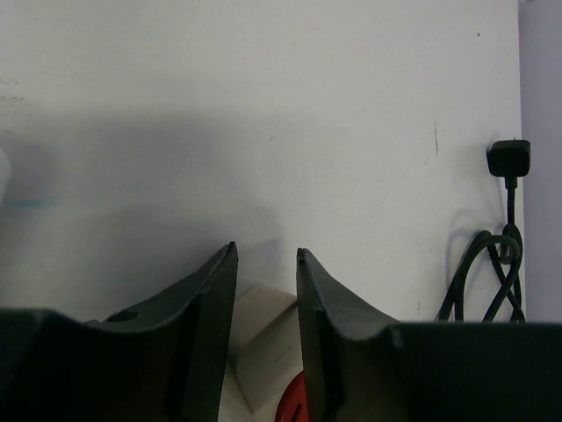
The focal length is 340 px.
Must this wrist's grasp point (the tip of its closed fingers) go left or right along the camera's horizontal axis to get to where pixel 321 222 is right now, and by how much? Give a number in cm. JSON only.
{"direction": "right", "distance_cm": 2.9}

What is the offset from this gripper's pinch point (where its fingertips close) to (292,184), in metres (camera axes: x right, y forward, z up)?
(0.013, 0.027, 0.033)

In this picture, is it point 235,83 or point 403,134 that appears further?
point 403,134

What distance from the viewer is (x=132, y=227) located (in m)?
0.12

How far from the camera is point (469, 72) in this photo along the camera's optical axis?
1.059 ft

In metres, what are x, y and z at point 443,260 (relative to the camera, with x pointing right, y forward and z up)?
(0.141, 0.294, -0.041)

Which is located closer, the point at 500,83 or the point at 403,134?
the point at 403,134

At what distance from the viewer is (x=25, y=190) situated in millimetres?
104

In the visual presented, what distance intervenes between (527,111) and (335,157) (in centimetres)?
45.3

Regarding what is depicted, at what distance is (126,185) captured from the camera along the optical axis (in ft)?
0.41

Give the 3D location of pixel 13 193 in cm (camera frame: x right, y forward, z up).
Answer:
(-8.0, 10.2, 0.6)

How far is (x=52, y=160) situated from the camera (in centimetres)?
10.8

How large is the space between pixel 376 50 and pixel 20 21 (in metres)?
0.19

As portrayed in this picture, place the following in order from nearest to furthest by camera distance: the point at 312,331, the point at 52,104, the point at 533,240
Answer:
1. the point at 312,331
2. the point at 52,104
3. the point at 533,240

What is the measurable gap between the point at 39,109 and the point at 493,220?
1.351 ft

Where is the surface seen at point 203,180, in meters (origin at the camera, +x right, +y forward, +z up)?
(-0.032, 0.143, 0.014)

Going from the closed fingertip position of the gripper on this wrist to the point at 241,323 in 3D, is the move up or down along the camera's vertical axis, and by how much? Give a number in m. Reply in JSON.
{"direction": "down", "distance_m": 0.027}

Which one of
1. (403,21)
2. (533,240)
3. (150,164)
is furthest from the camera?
(533,240)

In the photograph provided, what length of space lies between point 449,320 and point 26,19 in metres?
0.34

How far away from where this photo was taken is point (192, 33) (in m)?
0.14

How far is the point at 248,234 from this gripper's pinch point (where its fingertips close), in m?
0.01

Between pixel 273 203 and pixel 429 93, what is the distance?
0.603ft

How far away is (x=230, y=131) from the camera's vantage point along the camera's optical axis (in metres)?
0.15

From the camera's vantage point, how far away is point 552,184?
0.48m

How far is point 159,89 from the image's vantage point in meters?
0.13

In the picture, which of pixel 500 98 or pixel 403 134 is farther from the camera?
pixel 500 98

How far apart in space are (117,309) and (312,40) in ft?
0.53
